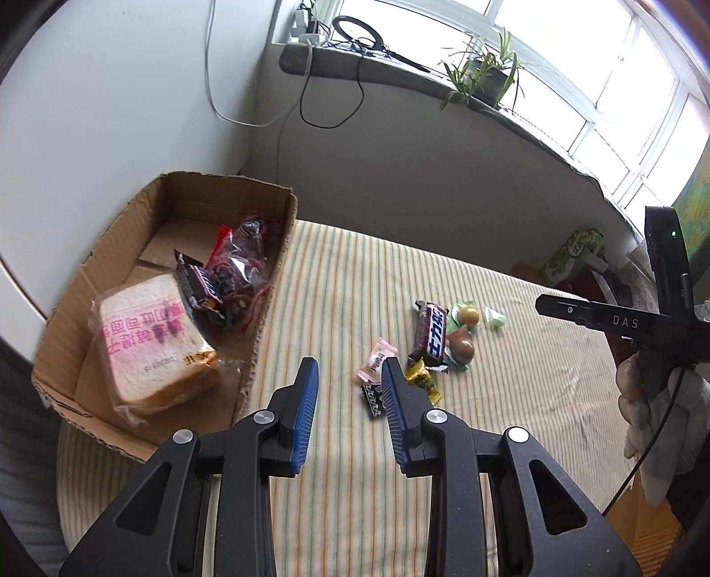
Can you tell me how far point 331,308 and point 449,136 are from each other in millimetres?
544

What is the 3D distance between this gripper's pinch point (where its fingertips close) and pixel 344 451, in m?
0.099

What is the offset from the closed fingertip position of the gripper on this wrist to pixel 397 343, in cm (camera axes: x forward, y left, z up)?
(12.5, -4.6, -1.2)

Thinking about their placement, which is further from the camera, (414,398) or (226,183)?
(226,183)

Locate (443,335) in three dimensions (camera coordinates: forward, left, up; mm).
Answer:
(252, -90, -39)

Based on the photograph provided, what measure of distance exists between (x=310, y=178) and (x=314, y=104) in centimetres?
19.5

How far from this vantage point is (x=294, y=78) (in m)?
0.446

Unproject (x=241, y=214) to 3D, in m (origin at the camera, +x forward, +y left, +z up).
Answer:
(0.271, 0.118, 0.087)

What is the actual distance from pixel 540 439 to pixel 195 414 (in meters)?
0.349

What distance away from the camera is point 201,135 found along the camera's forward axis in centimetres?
32.1

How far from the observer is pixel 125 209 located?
0.184 metres

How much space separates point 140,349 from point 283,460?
14.7 centimetres

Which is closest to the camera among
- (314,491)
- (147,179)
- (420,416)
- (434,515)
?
(434,515)

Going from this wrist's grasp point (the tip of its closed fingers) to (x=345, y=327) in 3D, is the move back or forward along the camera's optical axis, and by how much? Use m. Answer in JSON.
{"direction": "forward", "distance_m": 0.119}

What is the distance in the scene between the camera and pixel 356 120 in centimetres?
52.9

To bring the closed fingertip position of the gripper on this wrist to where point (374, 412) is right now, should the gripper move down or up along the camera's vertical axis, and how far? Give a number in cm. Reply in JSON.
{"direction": "down", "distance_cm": 6.1}

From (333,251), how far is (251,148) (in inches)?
18.82

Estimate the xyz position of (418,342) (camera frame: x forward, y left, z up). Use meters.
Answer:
(0.250, -0.065, -0.045)

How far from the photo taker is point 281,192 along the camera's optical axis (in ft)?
0.824

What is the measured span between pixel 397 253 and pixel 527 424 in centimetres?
26.1

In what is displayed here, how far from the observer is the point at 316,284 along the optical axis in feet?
0.887

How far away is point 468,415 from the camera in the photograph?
0.228m

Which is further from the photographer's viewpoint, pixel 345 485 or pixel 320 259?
pixel 320 259

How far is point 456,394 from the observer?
23.9 centimetres

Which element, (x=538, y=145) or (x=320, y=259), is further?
(x=538, y=145)

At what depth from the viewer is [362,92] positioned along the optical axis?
47.6 cm

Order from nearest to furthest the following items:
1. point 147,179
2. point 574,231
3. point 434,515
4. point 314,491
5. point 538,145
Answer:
point 434,515
point 314,491
point 147,179
point 538,145
point 574,231
